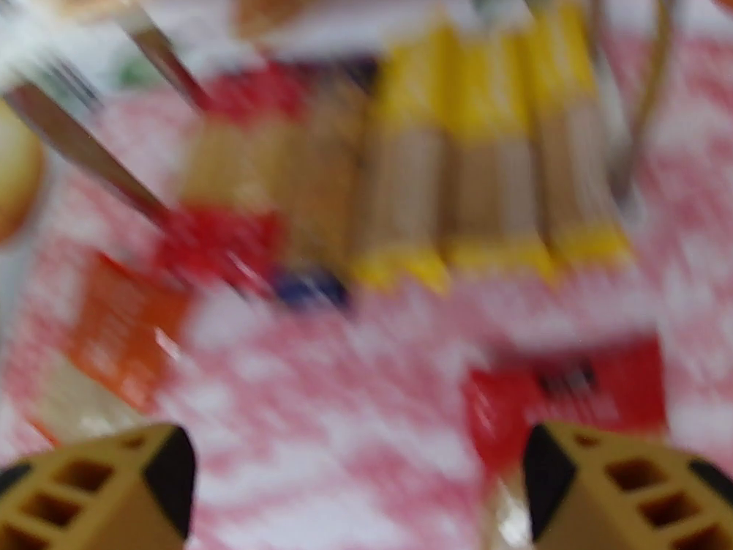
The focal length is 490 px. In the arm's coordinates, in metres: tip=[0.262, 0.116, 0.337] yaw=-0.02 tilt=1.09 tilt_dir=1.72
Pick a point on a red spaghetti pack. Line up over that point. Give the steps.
Red spaghetti pack: at (608, 385)
Where the gripper would land: (480, 485)
Error right in the image: about 0.108 m
Error up in the image: about 0.063 m
Image right, in the arm's axes = (cos(yaw), sin(yaw)) = (cos(-0.02), sin(-0.02)) = (1.000, -0.020)
Image up, in the arm's axes = (-sin(yaw), cos(yaw)) = (0.020, 1.000)
Move = error right * image right + error up * image up = 0.108 * (1.000, -0.020) + 0.063 * (0.020, 1.000) = (0.109, 0.061) m
Target = tip + move = (0.262, 0.116) + (0.109, 0.061) = (0.371, 0.177) m
Distance to move = sqrt(0.109^2 + 0.061^2) = 0.125 m
Lined up already (within 0.02 m)? 0.125 >= 0.02, so no
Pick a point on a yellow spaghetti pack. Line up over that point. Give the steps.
Yellow spaghetti pack: at (494, 211)
Where the gripper would land: (480, 485)
Error right in the image: about 0.035 m
Error up in the image: about 0.203 m
Image right, in the arm's axes = (cos(yaw), sin(yaw)) = (cos(-0.02), sin(-0.02)) = (1.000, -0.020)
Image up, in the arm's axes = (-sin(yaw), cos(yaw)) = (0.020, 1.000)
Move = error right * image right + error up * image up = 0.035 * (1.000, -0.020) + 0.203 * (0.020, 1.000) = (0.039, 0.202) m
Target = tip + move = (0.262, 0.116) + (0.039, 0.202) = (0.301, 0.318) m
Distance to move = sqrt(0.039^2 + 0.202^2) = 0.206 m
Lined up already (within 0.02 m)? 0.206 >= 0.02, so no
